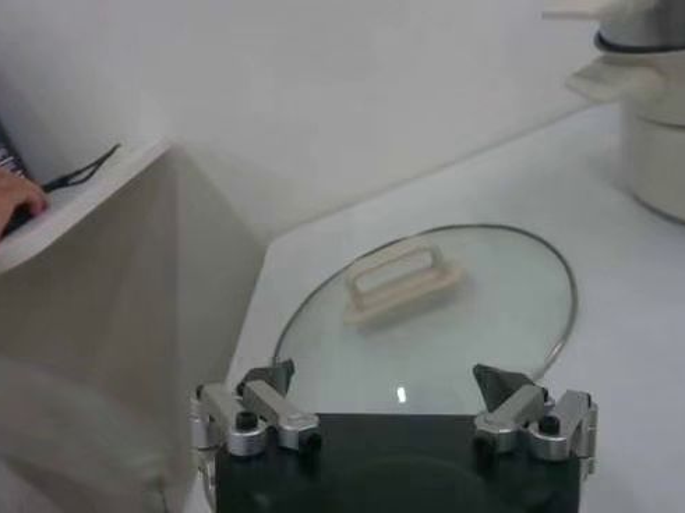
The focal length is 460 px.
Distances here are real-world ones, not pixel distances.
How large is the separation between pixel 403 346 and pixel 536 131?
16.29 inches

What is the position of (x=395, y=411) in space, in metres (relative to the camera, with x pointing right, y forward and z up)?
(0.039, 0.334, -0.114)

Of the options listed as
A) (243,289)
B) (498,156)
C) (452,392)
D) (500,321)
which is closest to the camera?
(452,392)

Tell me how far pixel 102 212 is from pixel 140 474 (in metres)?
0.626

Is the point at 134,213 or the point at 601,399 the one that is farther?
the point at 134,213

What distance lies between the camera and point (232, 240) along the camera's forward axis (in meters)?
0.740

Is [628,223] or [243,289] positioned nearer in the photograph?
[628,223]

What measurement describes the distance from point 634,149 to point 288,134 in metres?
0.438

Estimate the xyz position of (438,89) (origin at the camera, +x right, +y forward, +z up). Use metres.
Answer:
(0.133, 0.624, 0.229)

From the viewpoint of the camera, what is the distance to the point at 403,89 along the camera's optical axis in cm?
62.5

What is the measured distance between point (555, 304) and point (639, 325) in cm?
6.1

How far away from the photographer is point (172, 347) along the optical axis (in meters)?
0.846

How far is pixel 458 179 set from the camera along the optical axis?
2.021 ft

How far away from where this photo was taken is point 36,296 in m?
0.790

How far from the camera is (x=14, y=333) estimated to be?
82.9 centimetres

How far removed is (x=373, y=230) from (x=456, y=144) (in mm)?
191

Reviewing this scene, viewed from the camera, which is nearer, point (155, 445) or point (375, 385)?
point (375, 385)

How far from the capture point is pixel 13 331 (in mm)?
825

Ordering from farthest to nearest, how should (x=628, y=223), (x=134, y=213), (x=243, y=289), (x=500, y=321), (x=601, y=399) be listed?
(x=243, y=289)
(x=134, y=213)
(x=628, y=223)
(x=500, y=321)
(x=601, y=399)

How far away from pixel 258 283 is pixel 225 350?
286mm

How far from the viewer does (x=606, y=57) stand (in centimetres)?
34.6

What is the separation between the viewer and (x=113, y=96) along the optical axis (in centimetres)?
63.8

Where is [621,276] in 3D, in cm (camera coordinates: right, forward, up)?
(21.8, 34.4, -1.6)
